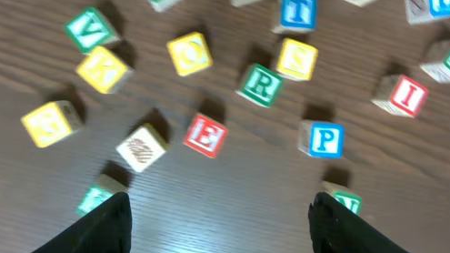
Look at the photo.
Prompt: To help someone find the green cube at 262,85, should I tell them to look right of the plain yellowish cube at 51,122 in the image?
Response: yes

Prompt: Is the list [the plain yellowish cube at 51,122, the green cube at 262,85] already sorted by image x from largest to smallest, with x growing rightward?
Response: no

